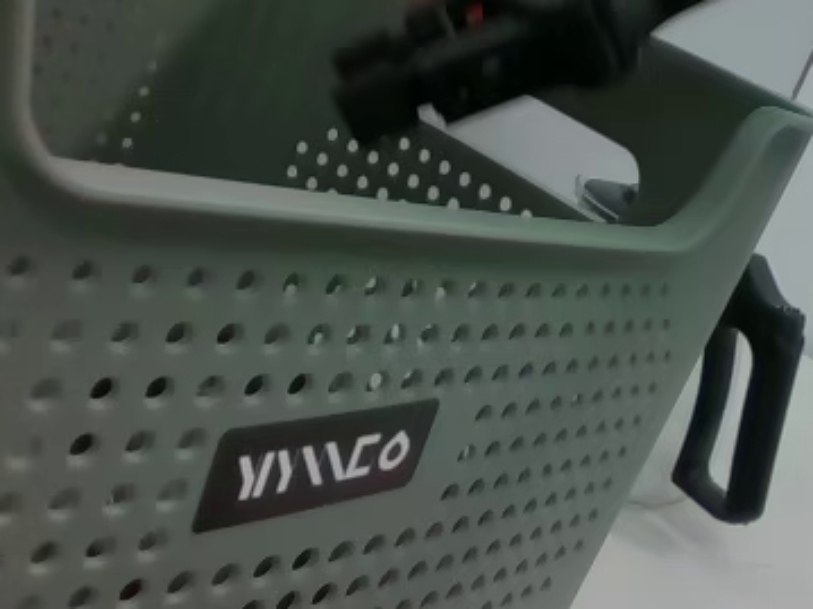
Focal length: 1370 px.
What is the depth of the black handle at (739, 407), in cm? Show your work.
Real size: about 10.1 cm
Edge pixels: (713, 514), (772, 277)
Size in the image = sqrt((772 - 713)^2 + (514 - 277)^2) = 244 px
Distance from the camera = focal length * real size / size in the image = 1370 * 10.1 / 244 = 56.7 cm
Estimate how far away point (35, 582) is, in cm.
23.1
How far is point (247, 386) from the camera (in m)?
0.250
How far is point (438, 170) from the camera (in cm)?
49.3
